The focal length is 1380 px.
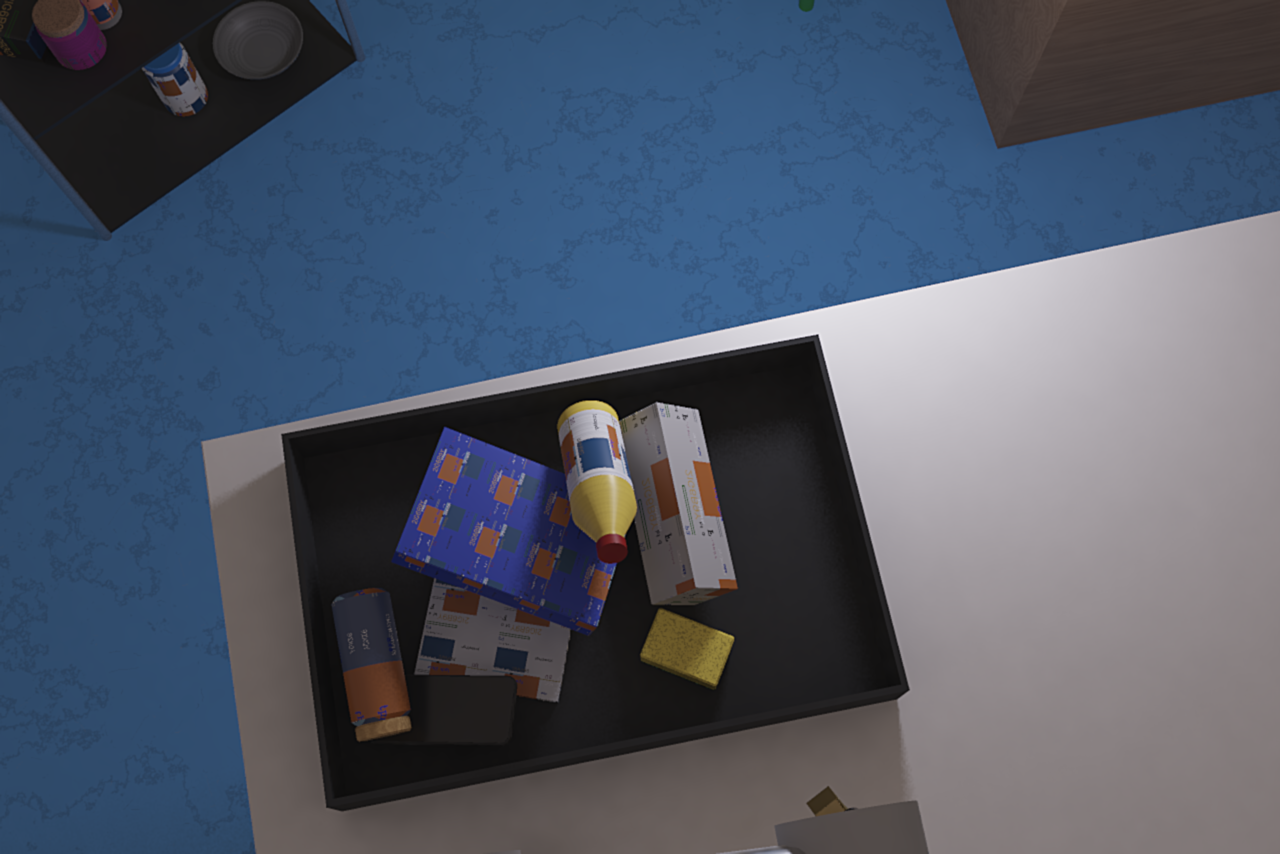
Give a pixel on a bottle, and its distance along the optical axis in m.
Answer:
(597, 476), 1.405 m

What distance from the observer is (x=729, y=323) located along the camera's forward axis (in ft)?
7.731

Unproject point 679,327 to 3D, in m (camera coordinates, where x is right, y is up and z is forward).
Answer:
(0.067, 0.169, 2.355)

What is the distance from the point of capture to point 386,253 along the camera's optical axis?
2.402 meters

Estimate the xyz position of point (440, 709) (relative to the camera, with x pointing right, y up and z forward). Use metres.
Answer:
(-0.209, -0.296, 1.451)

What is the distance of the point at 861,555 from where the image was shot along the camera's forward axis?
149.7 centimetres

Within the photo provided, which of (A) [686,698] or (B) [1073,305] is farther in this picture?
(B) [1073,305]

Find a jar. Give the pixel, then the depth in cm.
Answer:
(371, 663), 140.5 cm

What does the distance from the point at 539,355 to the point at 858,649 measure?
3.286 feet

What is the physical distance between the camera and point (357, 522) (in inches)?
60.93

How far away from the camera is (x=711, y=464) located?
1.566m

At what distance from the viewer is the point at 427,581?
5.006 feet

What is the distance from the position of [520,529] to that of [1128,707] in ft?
2.219

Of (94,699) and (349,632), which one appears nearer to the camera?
(349,632)

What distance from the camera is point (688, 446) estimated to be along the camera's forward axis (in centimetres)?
150.4

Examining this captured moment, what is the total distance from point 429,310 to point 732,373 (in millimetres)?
921

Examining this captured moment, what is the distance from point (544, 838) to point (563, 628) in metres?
0.219

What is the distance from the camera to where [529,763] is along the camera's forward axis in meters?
1.393

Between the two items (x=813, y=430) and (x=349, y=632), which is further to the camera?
(x=813, y=430)
